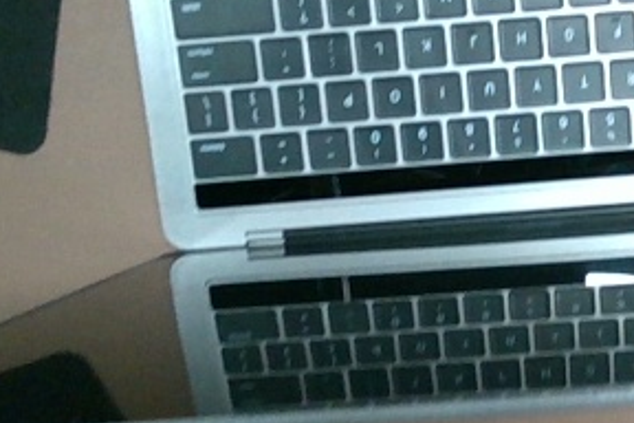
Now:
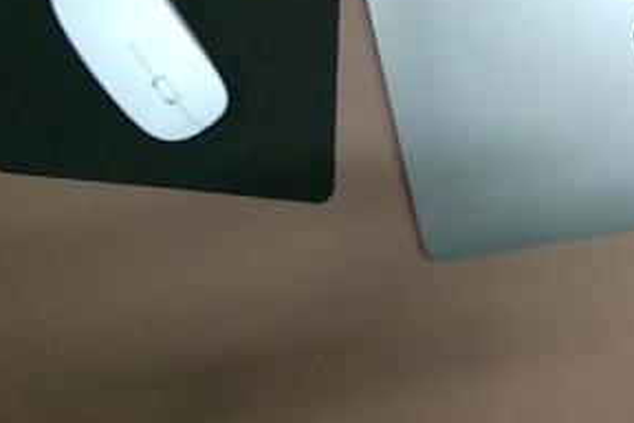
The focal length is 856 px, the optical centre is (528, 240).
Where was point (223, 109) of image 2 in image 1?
out of view
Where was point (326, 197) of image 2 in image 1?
[35, 146]
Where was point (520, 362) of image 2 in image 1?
hidden
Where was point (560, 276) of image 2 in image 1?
hidden
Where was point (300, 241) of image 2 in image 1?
out of view
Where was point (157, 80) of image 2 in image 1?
out of view
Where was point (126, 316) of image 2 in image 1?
out of view
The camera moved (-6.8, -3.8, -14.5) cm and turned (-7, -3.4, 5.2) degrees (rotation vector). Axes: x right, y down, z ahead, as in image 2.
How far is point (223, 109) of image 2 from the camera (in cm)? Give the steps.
Same point in image 1: out of view, so can't triangulate
Depth by eye ~ 47.3 cm
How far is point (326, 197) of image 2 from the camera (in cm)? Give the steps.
Same point in image 1: (35, 146)
Lens distortion: small
With the camera's turn undone = (35, 146) rotated by (7, 3.4, -5.2) degrees = (82, 86)
Shift in x = 82 - 326 = -244 px
Pixels from centre = 82 - 528 = -446 px
Depth = (focal length * move right - pixels from centre * move ahead) / shift = (856 * (-6.8) - (-446) * (-14.5)) / (-244) = (-5820.8 - 6467) / (-244) = -12287.8 / (-244) = 50.4 cm
